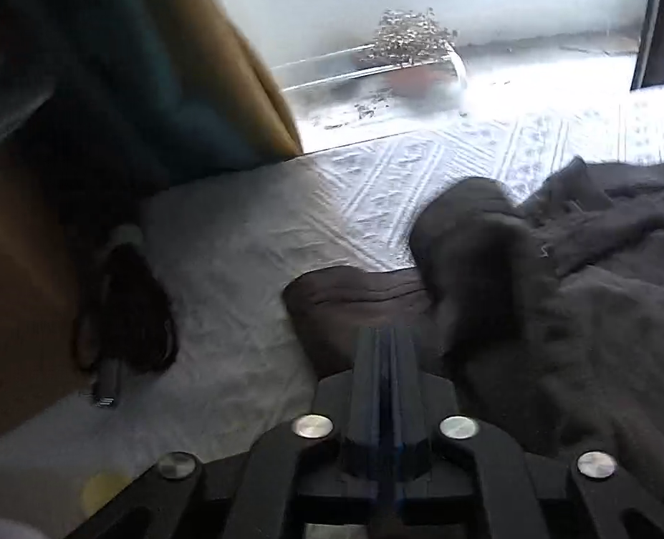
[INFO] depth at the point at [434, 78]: 147.2cm
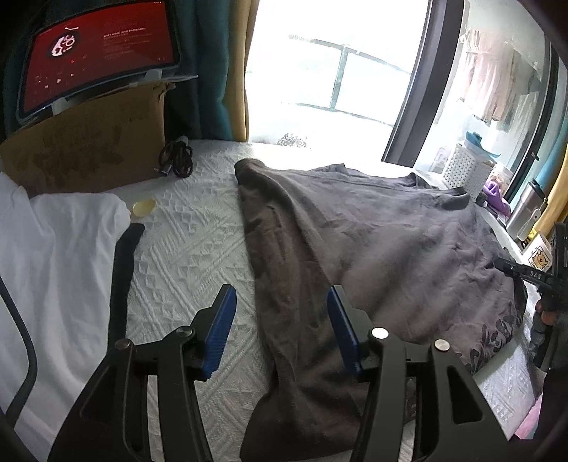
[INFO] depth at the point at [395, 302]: 18.1cm
